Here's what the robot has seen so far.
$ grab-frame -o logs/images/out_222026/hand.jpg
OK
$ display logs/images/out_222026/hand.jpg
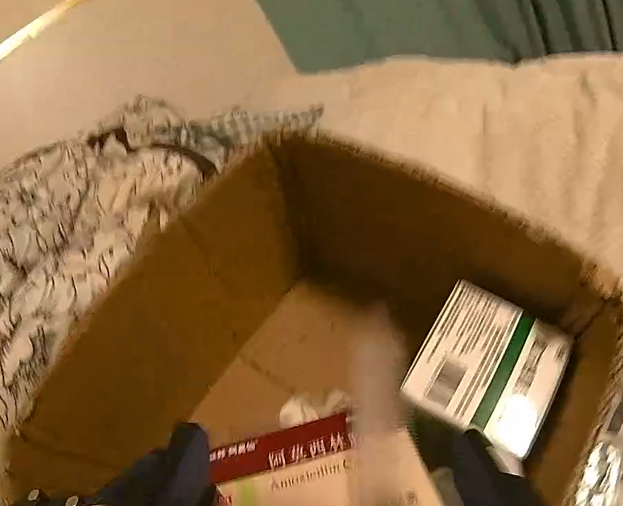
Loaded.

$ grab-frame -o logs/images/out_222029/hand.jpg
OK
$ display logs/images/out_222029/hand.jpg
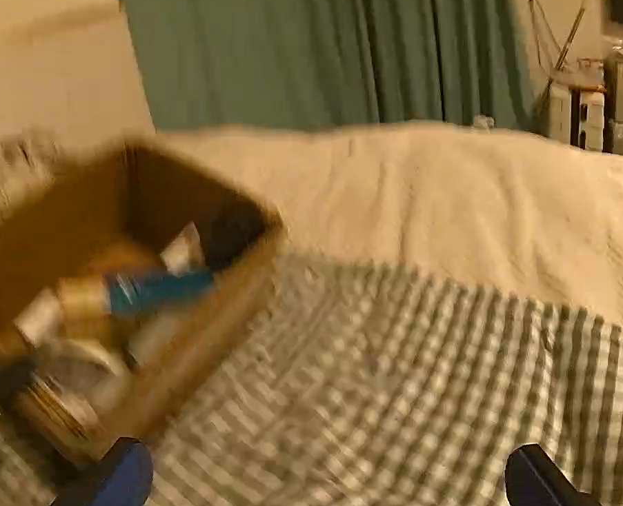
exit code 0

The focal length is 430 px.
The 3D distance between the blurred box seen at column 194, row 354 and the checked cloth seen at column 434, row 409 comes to 20 cm.
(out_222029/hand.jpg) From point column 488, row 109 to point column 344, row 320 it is 221 cm.
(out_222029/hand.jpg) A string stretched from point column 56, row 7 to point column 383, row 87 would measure 202 cm.
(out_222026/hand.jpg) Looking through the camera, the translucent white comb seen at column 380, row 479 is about 17 cm away.
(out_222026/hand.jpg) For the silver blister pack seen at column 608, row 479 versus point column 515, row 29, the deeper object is point column 515, row 29.
